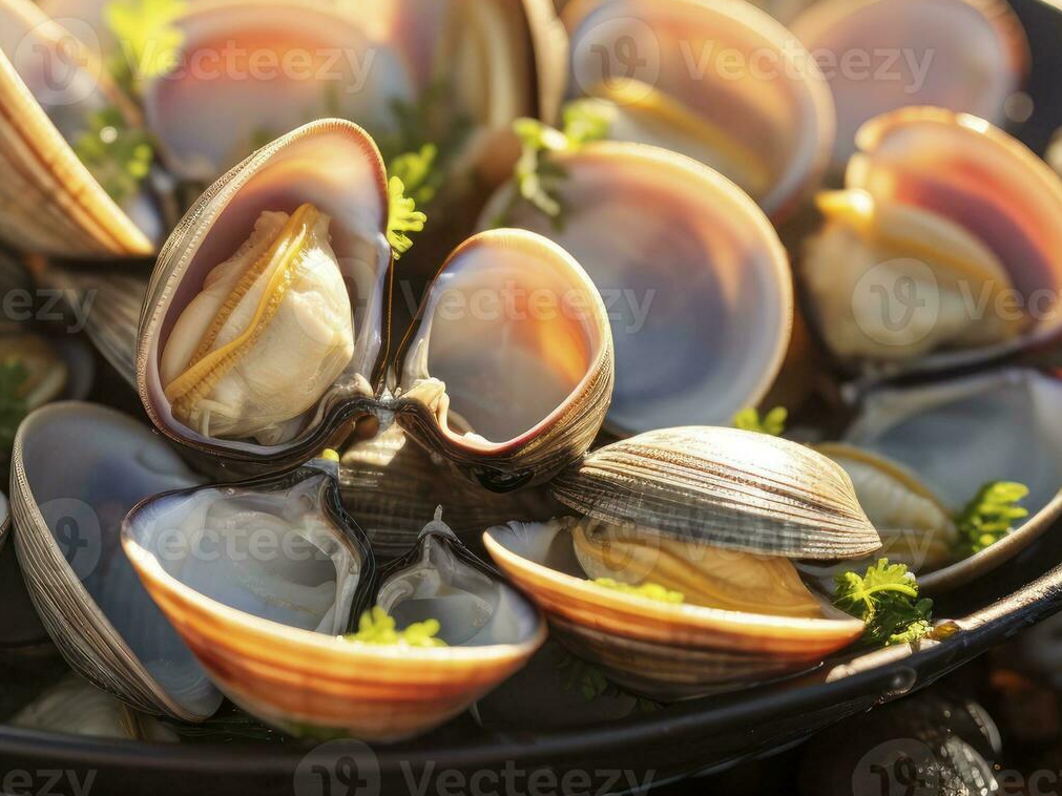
(1) which of the green herb garnish at pixel x=147, y=30 and the open clam shell at pixel x=310, y=594 does the camera see from farther away
Reply in plain English.
Solution: The green herb garnish sits farther back.
(2) How far away does pixel x=950, y=548 sit from the point where this was shot? Reply in plain English.
Solution: The camera is 245 mm from pixel x=950, y=548.
(3) How far is pixel x=963, y=378 from where the picture was taken? Reply in plain English.
Solution: Estimated at 270 mm.
(4) Depth order question: does the steamed clam at pixel x=321, y=327 come after pixel x=1028, y=302 going away from the camera? (Y/N)
Solution: N
(5) I'd like the distance from the camera to pixel x=21, y=370. Reply in plain English.
Solution: 258 mm.
